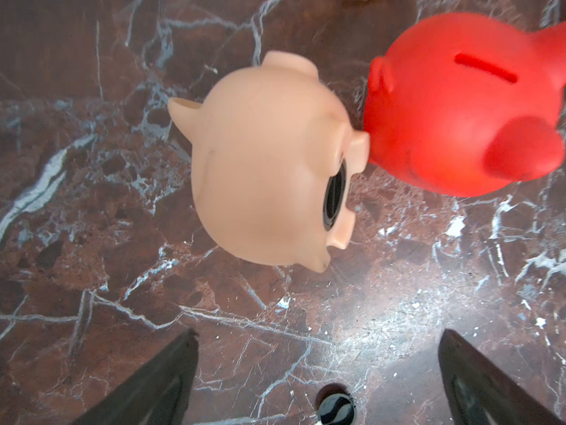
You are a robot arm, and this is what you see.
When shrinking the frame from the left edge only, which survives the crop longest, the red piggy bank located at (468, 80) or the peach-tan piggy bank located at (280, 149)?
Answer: The red piggy bank.
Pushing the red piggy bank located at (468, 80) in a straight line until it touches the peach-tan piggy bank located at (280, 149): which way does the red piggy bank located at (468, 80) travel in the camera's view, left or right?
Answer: Left.
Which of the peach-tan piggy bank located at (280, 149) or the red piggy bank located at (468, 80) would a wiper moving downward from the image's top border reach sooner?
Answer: The red piggy bank.
